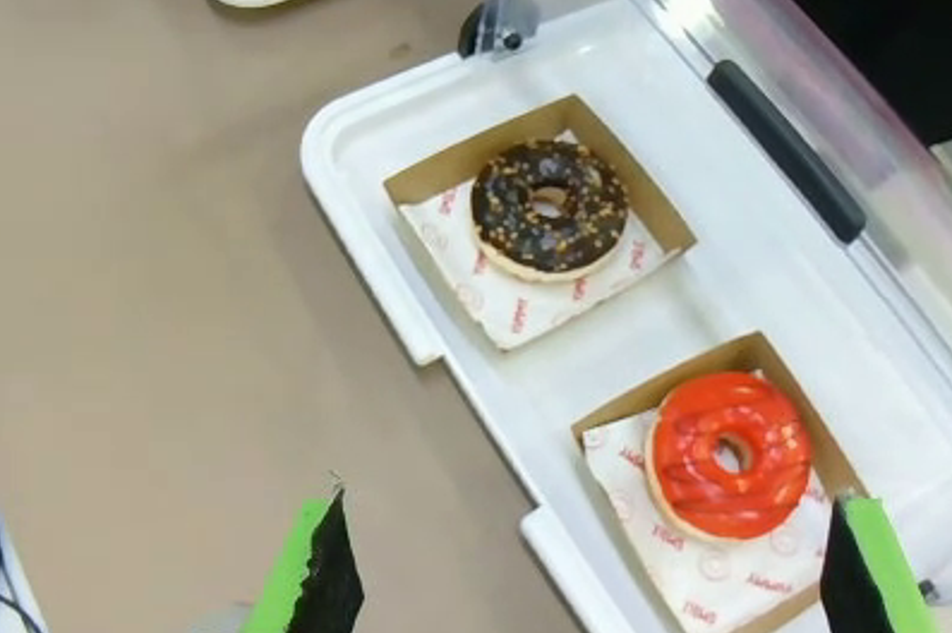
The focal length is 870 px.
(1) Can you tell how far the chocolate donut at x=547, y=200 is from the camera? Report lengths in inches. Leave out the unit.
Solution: 20.1
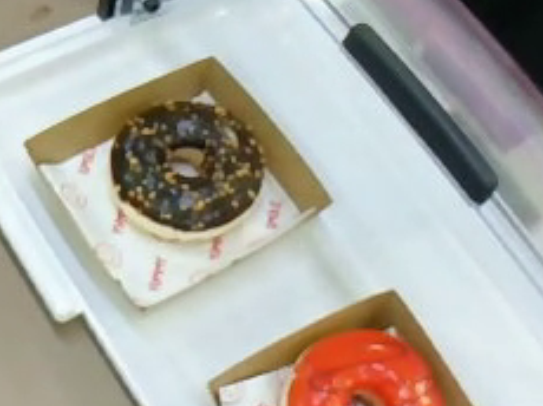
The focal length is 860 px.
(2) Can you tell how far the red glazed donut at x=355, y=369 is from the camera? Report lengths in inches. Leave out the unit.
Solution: 18.0
